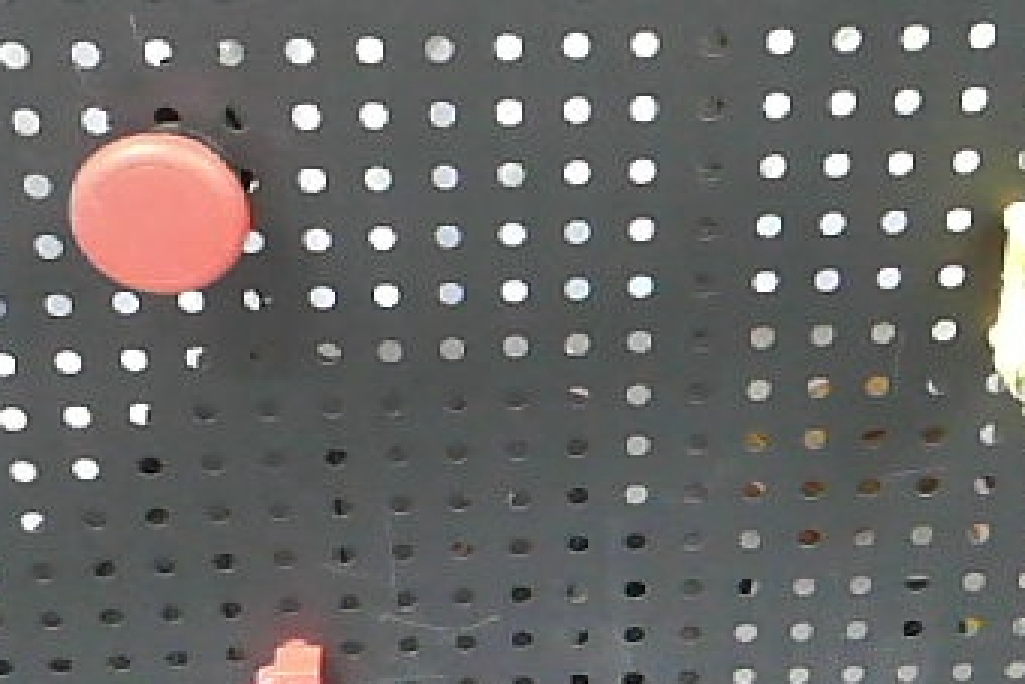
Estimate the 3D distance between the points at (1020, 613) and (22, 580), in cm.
27.7
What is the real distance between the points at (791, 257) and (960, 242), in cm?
4.2
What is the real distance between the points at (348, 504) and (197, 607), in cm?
5.4
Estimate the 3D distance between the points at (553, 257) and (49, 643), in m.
0.18
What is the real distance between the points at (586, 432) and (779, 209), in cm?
7.9
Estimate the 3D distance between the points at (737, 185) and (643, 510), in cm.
9.7
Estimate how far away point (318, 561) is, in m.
0.40
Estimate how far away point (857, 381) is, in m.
0.39
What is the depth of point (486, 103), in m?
0.35
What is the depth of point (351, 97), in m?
0.34
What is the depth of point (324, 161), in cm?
35.0
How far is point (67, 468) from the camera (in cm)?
38.4
